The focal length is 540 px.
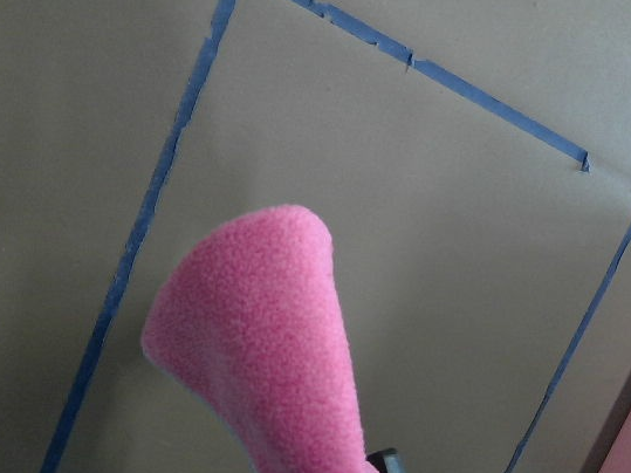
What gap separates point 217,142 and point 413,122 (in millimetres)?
139

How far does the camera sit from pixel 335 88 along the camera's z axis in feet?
1.185

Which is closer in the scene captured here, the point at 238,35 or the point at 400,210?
the point at 238,35

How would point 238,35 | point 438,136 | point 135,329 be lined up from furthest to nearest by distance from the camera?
point 438,136 → point 135,329 → point 238,35

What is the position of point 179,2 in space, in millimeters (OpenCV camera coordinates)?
(-78, -134, 317)

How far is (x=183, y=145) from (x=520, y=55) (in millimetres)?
251

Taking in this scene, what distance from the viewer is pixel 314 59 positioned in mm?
351

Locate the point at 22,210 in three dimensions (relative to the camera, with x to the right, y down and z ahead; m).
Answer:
(-0.170, -0.015, 0.314)

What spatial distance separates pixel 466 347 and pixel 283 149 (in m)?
0.231

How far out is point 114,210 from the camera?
332 millimetres

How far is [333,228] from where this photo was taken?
386 millimetres

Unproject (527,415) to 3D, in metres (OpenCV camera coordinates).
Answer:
(0.195, 0.164, 0.499)

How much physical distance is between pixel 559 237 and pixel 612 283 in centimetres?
8.5

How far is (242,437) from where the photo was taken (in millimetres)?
186

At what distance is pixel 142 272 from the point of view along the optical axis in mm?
347

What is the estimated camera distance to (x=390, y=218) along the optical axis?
0.400 metres

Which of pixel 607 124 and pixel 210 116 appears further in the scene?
pixel 607 124

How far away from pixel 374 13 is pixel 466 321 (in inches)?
9.75

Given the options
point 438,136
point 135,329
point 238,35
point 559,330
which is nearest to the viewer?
point 238,35

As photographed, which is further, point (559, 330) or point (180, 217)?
point (559, 330)

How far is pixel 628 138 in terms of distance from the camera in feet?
1.502

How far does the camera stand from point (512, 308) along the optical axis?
18.18 inches

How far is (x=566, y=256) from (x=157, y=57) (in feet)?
1.182
